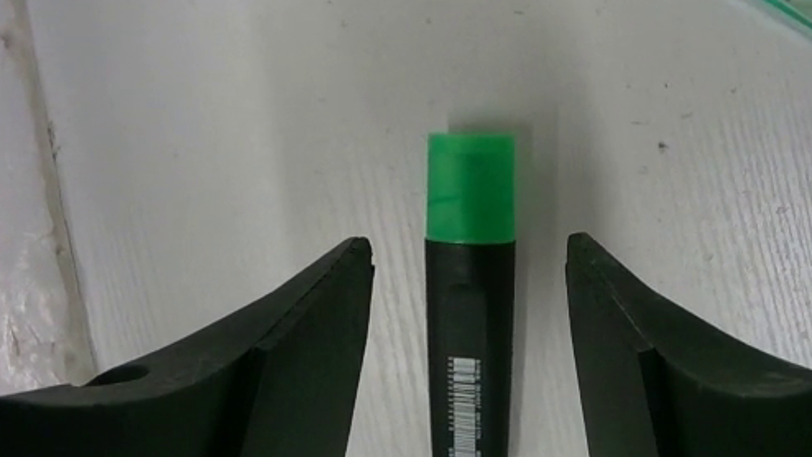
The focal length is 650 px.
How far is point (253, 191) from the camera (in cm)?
22.0
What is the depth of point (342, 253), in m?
0.132
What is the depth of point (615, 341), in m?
0.088
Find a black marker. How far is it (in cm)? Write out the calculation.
Location: (472, 165)
Opposite edges: (428, 305), (513, 305)
Span in pixels = 513 - 428 = 85 px
True span ~ 2.5 cm
Depth = focal length * true span / span in pixels = 650 * 2.5 / 85 = 19.1 cm
